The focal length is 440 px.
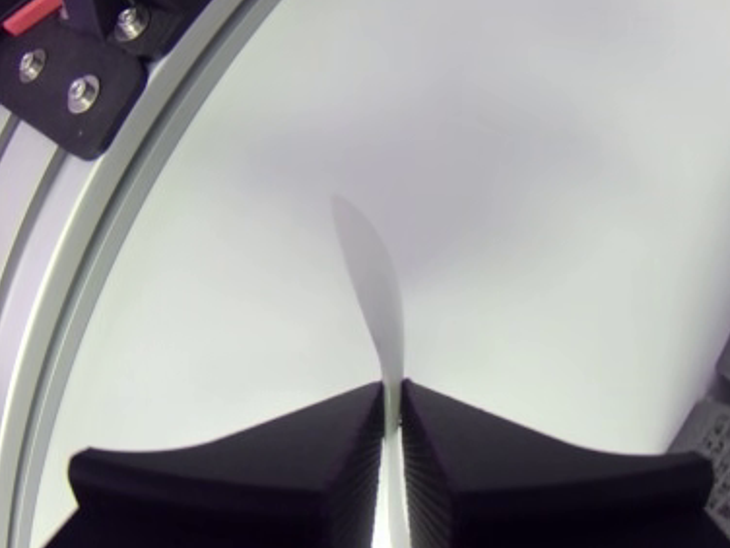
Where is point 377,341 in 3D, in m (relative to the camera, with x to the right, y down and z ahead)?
(0.005, 0.025, 0.162)

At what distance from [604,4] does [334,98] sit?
0.485ft

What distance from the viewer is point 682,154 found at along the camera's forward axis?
6.48 inches

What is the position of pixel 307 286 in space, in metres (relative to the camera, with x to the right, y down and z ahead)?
(-0.021, 0.005, 0.165)

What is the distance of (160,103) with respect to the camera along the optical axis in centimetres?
14.4

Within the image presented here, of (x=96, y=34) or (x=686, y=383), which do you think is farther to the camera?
(x=686, y=383)

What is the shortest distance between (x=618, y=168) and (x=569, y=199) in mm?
30

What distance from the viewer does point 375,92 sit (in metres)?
0.168

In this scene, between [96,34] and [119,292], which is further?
[119,292]

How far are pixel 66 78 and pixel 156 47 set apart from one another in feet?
0.127

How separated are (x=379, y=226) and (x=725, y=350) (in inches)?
6.89

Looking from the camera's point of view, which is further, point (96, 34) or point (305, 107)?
point (305, 107)

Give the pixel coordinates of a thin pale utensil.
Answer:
(367, 278)

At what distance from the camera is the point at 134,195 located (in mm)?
159

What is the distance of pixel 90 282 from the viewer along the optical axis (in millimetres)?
157

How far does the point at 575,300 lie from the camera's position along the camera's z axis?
162 millimetres

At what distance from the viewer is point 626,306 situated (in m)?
0.162

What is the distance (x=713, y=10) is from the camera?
169 mm
